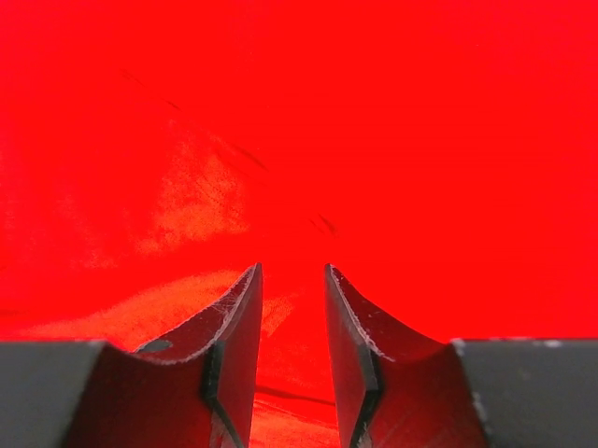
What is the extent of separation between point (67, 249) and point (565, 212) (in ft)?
0.90

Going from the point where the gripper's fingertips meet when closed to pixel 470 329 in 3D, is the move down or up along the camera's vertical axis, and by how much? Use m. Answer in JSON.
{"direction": "down", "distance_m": 0.032}

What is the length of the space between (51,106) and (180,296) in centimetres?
13.7

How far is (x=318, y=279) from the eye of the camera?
7.73 inches

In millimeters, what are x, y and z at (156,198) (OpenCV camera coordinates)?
(-81, -15, 210)

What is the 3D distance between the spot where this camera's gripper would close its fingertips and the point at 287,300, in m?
0.06

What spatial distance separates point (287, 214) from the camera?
19.5cm

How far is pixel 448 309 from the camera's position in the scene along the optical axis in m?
0.18

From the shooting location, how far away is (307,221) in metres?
0.19

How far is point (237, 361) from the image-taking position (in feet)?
0.28

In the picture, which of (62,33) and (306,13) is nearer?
(306,13)

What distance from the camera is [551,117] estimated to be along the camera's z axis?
0.16 metres

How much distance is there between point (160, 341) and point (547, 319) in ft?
0.59

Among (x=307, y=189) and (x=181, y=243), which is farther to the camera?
(x=181, y=243)

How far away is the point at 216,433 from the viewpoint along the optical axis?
0.07m

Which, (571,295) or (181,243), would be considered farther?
(181,243)

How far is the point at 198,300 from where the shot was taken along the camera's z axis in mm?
213

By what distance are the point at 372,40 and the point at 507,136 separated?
0.255 ft

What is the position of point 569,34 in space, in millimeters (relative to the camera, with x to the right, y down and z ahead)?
(117, -82, 156)

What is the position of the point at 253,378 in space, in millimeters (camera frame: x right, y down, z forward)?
(-14, 48, 115)

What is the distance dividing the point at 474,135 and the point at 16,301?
29.5cm

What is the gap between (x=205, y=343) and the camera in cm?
7.5

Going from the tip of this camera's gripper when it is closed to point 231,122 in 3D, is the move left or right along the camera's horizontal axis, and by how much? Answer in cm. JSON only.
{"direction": "left", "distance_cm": 3.3}

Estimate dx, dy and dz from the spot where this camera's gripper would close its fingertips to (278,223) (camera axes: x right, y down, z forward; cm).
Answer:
(-0.8, -2.1, 4.8)

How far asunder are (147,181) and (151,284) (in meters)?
0.06
